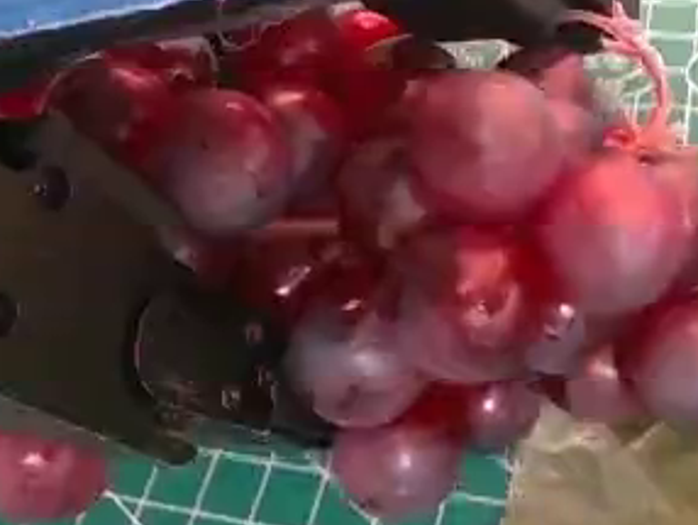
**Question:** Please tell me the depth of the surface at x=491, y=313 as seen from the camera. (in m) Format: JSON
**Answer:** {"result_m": 0.101}

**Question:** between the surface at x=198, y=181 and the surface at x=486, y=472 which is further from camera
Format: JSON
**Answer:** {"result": "surface at x=486, y=472"}

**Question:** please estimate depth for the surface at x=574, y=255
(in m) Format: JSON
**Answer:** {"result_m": 0.102}

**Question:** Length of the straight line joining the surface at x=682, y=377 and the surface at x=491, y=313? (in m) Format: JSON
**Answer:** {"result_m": 0.022}

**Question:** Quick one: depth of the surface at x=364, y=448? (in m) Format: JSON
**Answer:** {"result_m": 0.118}

